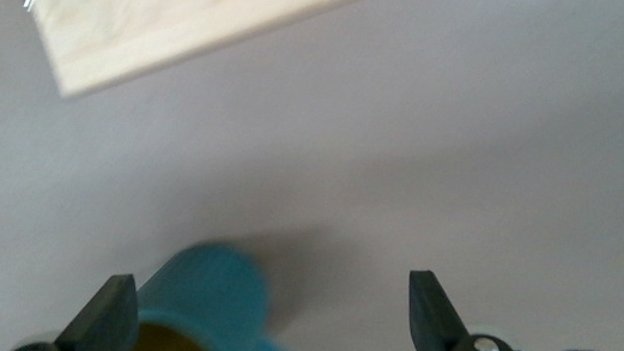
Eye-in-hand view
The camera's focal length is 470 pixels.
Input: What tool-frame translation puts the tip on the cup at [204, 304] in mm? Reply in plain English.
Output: The three-part move needed to put the fingertips on the cup at [204, 304] is 42 millimetres left, 53 millimetres down and 78 millimetres forward.
